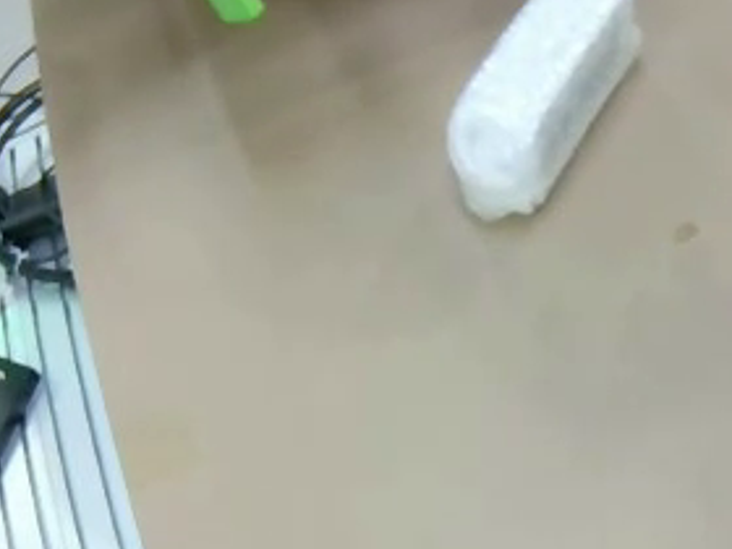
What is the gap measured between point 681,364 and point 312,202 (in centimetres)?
24.9

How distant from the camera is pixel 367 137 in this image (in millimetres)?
621

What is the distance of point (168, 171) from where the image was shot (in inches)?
25.27

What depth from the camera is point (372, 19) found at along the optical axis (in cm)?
68.1

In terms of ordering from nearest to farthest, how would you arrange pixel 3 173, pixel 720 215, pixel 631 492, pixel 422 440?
pixel 631 492
pixel 422 440
pixel 720 215
pixel 3 173

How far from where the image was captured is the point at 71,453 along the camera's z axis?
2.318 feet

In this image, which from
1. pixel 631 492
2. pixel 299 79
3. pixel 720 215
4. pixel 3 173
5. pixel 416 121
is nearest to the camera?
pixel 631 492

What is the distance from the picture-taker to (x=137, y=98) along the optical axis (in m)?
0.689

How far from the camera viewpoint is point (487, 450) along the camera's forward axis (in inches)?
19.26

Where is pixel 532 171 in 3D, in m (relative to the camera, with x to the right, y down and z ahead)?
(0.090, -0.058, 0.519)

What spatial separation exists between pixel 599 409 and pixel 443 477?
91mm

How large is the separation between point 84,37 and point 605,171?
43.4 centimetres

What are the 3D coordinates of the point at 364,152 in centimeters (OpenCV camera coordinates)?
(-0.2, -7.9, 61.3)

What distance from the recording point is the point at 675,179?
1.831 feet

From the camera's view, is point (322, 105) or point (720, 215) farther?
point (322, 105)

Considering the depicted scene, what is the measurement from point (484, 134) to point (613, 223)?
101mm

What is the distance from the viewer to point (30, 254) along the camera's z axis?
0.805m

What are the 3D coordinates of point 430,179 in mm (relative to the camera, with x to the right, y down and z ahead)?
(39, -60, 592)

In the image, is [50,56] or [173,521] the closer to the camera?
[173,521]

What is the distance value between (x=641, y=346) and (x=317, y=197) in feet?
0.734

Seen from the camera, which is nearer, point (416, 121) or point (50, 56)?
point (416, 121)

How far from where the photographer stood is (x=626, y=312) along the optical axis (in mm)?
516

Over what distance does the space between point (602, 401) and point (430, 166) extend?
193 mm
